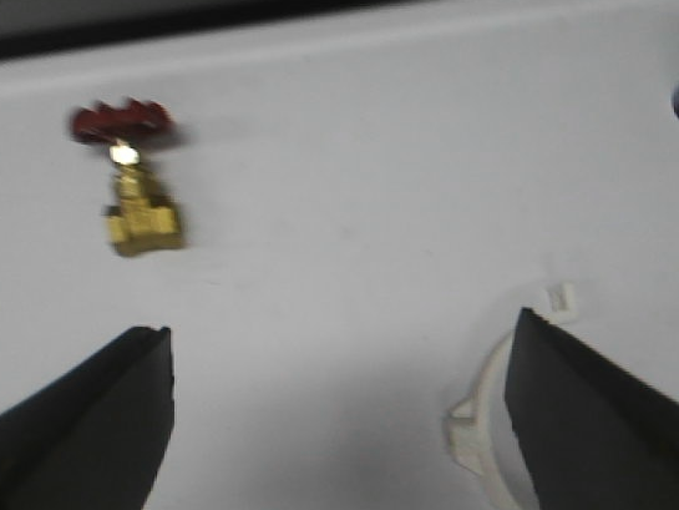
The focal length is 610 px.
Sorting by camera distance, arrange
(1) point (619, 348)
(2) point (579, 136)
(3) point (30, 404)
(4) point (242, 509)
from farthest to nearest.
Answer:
(2) point (579, 136), (1) point (619, 348), (4) point (242, 509), (3) point (30, 404)

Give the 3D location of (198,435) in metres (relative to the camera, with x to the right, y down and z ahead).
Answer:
(-0.069, 0.089, 0.307)

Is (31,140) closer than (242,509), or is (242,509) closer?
(242,509)

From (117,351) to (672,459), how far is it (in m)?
0.080

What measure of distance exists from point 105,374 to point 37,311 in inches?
9.99

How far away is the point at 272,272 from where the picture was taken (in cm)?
32.7

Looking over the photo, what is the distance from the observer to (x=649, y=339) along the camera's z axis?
1.066ft

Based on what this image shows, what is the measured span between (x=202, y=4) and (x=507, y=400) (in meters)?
0.301

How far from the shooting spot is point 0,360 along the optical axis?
0.310 metres

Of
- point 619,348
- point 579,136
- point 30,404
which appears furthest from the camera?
point 579,136

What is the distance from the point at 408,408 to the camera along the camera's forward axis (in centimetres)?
31.4

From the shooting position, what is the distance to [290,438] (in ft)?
1.015

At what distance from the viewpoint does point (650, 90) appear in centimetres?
36.1

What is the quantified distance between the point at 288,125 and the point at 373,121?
4.9cm

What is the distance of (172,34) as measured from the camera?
0.354 meters

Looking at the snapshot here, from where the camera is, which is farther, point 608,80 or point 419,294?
point 608,80

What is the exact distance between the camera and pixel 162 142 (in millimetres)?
340

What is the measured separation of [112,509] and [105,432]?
0.043 ft

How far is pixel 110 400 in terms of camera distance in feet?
0.291

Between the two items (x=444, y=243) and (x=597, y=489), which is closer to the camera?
(x=597, y=489)

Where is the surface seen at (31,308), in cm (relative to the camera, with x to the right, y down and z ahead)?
(-15.7, 2.7, 31.6)

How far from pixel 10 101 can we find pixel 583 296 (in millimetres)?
331

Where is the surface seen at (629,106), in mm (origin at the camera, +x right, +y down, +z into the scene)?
(171, -87, 358)
